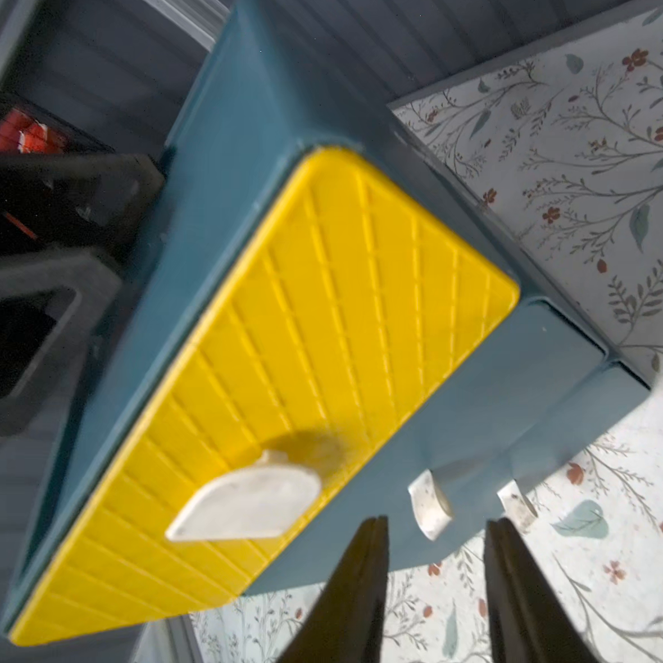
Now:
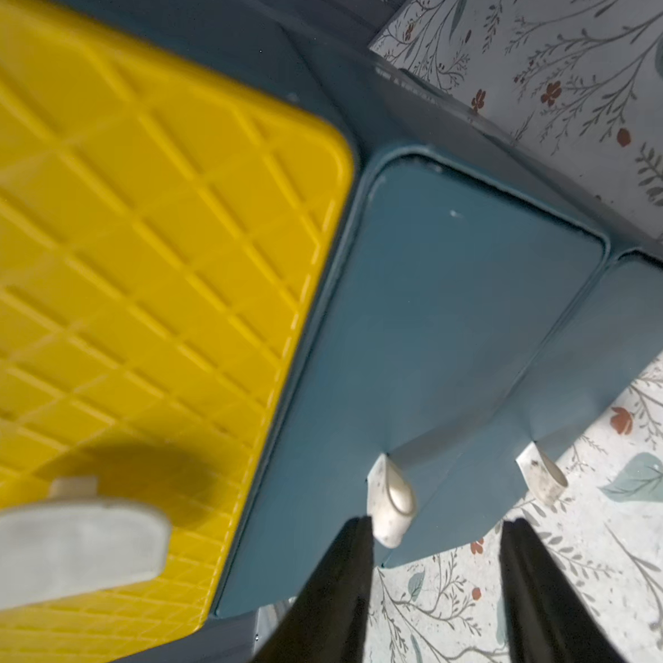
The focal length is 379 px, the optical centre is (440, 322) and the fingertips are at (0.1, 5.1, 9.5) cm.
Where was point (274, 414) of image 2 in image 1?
[398, 428]
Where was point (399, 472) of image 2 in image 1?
[437, 485]
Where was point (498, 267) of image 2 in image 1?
[553, 362]
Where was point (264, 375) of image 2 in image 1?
[411, 402]
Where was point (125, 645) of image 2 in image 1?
[179, 604]
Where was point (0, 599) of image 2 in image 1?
[199, 531]
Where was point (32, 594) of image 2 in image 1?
[215, 532]
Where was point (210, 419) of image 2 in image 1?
[367, 425]
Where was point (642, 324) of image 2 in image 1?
[606, 407]
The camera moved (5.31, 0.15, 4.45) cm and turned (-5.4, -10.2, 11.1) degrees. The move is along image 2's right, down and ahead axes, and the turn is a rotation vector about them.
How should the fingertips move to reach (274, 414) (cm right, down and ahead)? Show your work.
Same point in image 1: (398, 428)
Lens distortion: small
Corrected for the turn = (398, 428) rotated by (5.4, 10.2, -11.1) degrees = (483, 390)
Parallax in x = 483 - 274 = 209 px
Pixels from centre = 483 - 440 = 43 px
Depth = (focal length × move right - pixels from centre × move ahead) / parallax = (379 × 5.31 - 43 × 4.45) / 209 = (2012.49 - 191.35) / 209 = 1821.14 / 209 = 8.7 cm
Right of the camera = (x - centre x) × depth / focal length = (274 - 440) × 8.7 / 379 = -3.8 cm
Down from the camera = (y - centre y) × depth / focal length = (414 - 322) × 8.7 / 379 = 2.1 cm
From the fingertips = (right, down, depth) - fingertips = (-3.8, 2.1, 8.7) - (0.1, 5.1, 9.5) = (-3.9, -3.0, -0.8) cm
Between the fingers? no
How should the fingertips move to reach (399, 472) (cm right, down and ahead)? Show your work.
Same point in image 1: (437, 485)
Lens distortion: small
Corrected for the turn = (437, 485) rotated by (5.4, 10.2, -11.1) degrees = (532, 438)
Parallax in x = 532 - 399 = 133 px
Pixels from centre = 532 - 440 = 92 px
Depth = (focal length × move right - pixels from centre × move ahead) / parallax = (379 × 5.31 - 92 × 4.45) / 133 = (2012.49 - 409.4) / 133 = 1603.09 / 133 = 12.1 cm
Right of the camera ≈ -1.3 cm
Down from the camera ≈ 4.5 cm
From the fingertips = (right, down, depth) - fingertips = (-1.3, 4.5, 12.1) - (0.1, 5.1, 9.5) = (-1.4, -0.6, 2.6) cm
Between the fingers? no
